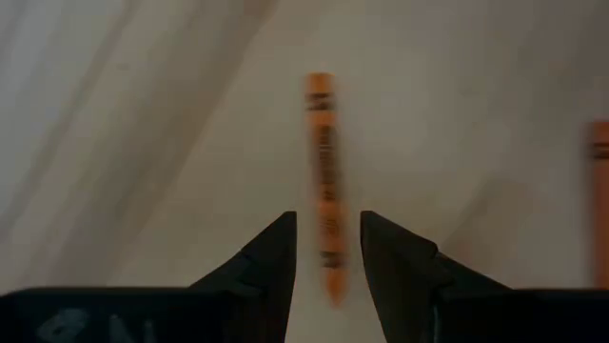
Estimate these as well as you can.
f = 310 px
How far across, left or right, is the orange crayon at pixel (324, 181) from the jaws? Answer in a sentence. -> My estimate is 0.3cm to the left.
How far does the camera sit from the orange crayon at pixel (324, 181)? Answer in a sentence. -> The orange crayon at pixel (324, 181) sits about 12.8cm away.
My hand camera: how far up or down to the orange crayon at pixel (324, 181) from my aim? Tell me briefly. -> Estimate: 0.9cm up.
